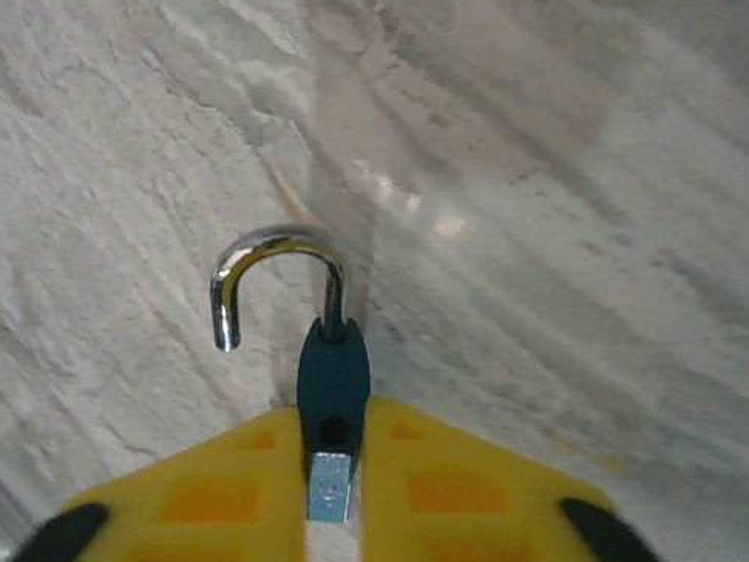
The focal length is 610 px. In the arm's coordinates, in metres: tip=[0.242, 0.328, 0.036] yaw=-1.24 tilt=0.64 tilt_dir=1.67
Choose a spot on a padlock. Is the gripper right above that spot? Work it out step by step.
Padlock: pixel (334, 372)
Where the gripper would land: (350, 419)
Error right in the image ≈ -0.004 m
Error up in the image ≈ 0.006 m
Image right, in the arm's axes = (cos(yaw), sin(yaw)) = (cos(-1.24), sin(-1.24)) = (0.325, -0.946)
Image up, in the arm's axes = (-sin(yaw), cos(yaw)) = (0.946, 0.325)
Move = error right * image right + error up * image up = -0.004 * (0.325, -0.946) + 0.006 * (0.946, 0.325) = (0.004, 0.006) m
Goal = tip + move = (0.242, 0.328) + (0.004, 0.006) = (0.246, 0.334) m
Distance to move = sqrt(0.004^2 + 0.006^2) = 0.007 m
Lined up (within 0.02 m)? 0.007 < 0.02, so yes
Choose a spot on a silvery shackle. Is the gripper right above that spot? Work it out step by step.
Silvery shackle: pixel (278, 244)
Where the gripper would land: (350, 419)
Error right in the image ≈ -0.019 m
Error up in the image ≈ 0.025 m
Image right, in the arm's axes = (cos(yaw), sin(yaw)) = (cos(-1.24), sin(-1.24)) = (0.325, -0.946)
Image up, in the arm's axes = (-sin(yaw), cos(yaw)) = (0.946, 0.325)
Move = error right * image right + error up * image up = -0.019 * (0.325, -0.946) + 0.025 * (0.946, 0.325) = (0.017, 0.026) m
Goal = tip + move = (0.242, 0.328) + (0.017, 0.026) = (0.259, 0.354) m
Distance to move = sqrt(0.017^2 + 0.026^2) = 0.031 m
Lined up (within 0.02 m)? 0.031 >= 0.02, so no
